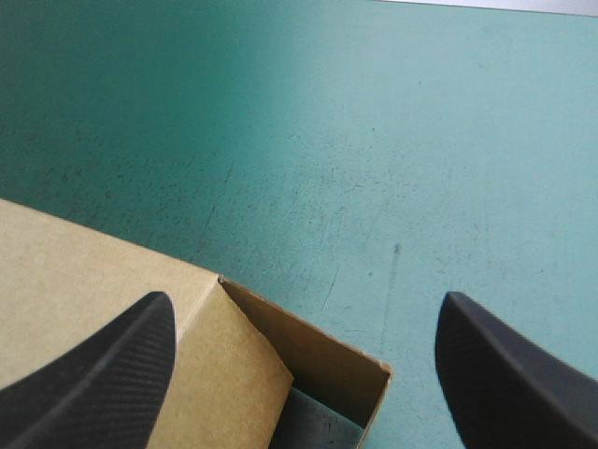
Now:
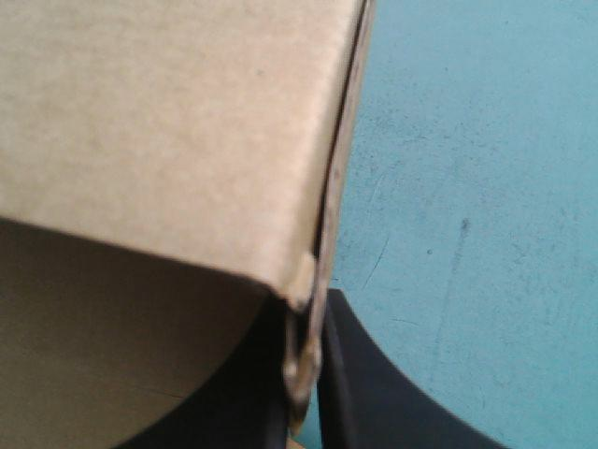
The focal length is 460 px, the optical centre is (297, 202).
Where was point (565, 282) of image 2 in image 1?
[481, 282]
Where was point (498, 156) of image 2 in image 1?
[420, 191]
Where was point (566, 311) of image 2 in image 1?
[484, 305]
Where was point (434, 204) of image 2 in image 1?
[371, 236]
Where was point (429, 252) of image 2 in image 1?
[370, 274]
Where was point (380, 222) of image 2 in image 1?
[331, 257]
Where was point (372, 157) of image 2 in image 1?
[320, 208]
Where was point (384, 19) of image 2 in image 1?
[321, 98]
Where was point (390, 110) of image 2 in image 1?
[331, 169]
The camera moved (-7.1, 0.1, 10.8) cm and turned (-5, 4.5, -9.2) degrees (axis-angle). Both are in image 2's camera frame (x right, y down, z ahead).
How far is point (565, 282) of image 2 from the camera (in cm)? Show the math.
Match in image 1: (481, 282)
Lens distortion: small
Without the rotation = (481, 282) rotated by (5, -4.5, 9.2) degrees = (427, 264)
Disparity in x = 427 - 565 = -138 px
Pixels from centre = 427 - 297 = 130 px
Depth = (focal length × move right - pixels from centre × move ahead) / disparity = (460 × (-7.1) - 130 × 10.8) / (-138) = (-3266 - 1404) / (-138) = -4670 / (-138) = 33.8 cm
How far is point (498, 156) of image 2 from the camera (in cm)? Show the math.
Match in image 1: (420, 191)
Lens distortion: small
Without the rotation = (420, 191) rotated by (5, -4.5, 9.2) degrees = (386, 168)
Disparity in x = 386 - 498 = -112 px
Pixels from centre = 386 - 297 = 89 px
Depth = (focal length × move right - pixels from centre × move ahead) / disparity = (460 × (-7.1) - 89 × 10.8) / (-112) = (-3266 - 961.2) / (-112) = -4227.2 / (-112) = 37.7 cm
